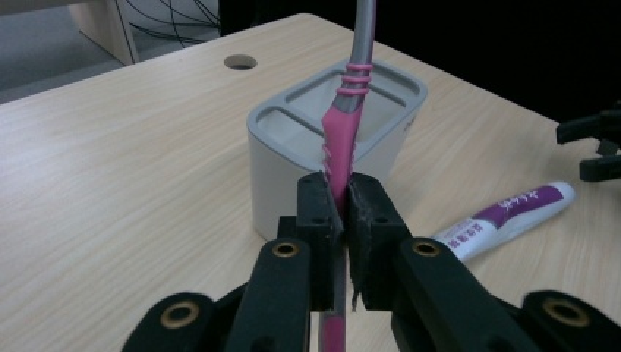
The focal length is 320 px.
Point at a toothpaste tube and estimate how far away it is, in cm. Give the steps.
Position in the image: (516, 214)
Opposite edges: (497, 203), (514, 237)
Apparent size = √((514 - 497)² + (237 - 203)²) = 38 px
Actual size ≈ 3.5 cm
Distance = focal length · actual size / apparent size = 320 · 3.5 / 38 = 29.5 cm
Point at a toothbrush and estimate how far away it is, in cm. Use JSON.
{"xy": [341, 118], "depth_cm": 9.1}
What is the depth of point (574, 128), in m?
0.356
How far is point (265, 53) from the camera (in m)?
0.510
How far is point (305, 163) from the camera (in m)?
0.180
